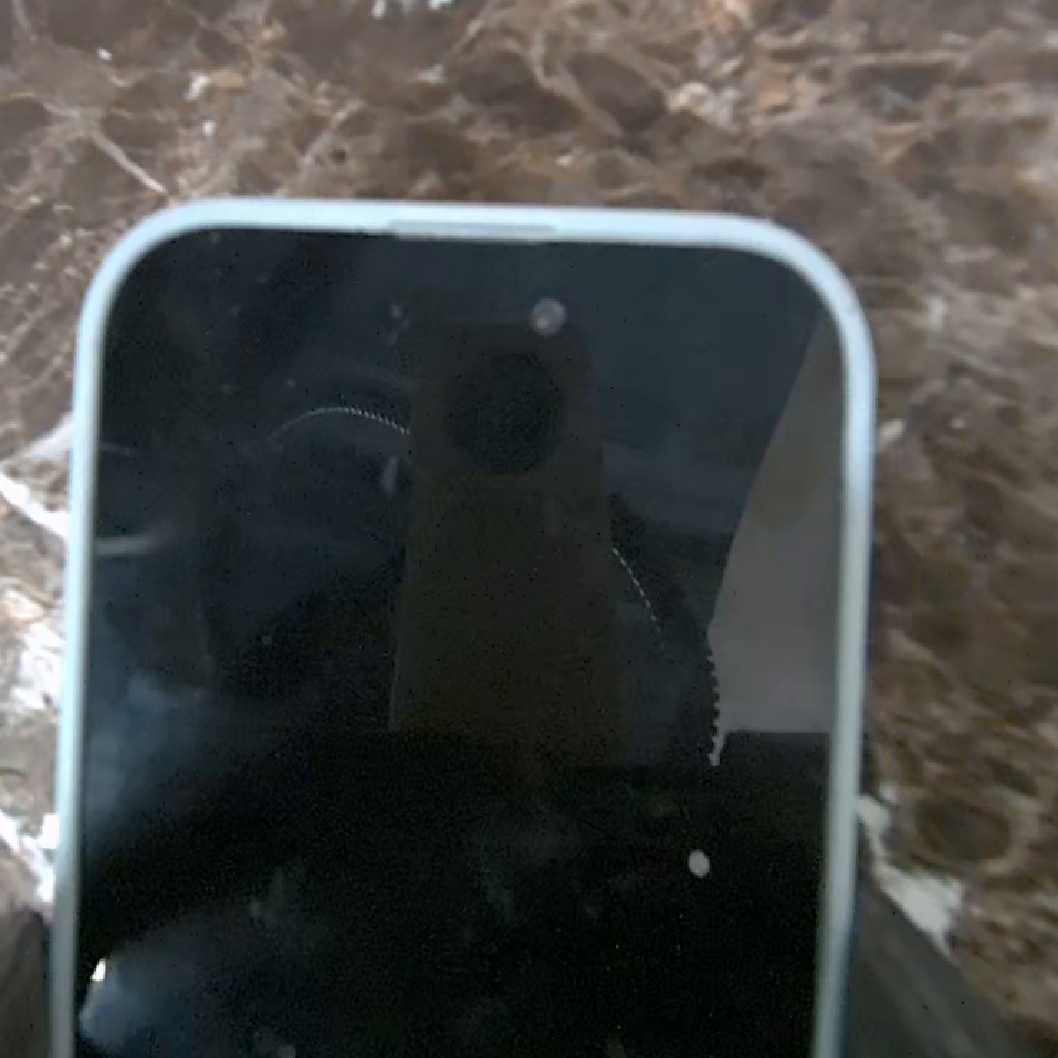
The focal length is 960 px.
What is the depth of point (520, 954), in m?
0.086
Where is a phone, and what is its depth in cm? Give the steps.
Location: (354, 1004)
Endpoints: (62, 726), (857, 766)
Span in pixels = sqrt((857 - 62)^2 + (766 - 726)^2) = 796 px
True span: about 7.2 cm
Depth = focal length * true span / span in pixels = 960 * 7.2 / 796 = 8.7 cm
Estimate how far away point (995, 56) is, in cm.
9.6
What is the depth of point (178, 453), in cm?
8.9
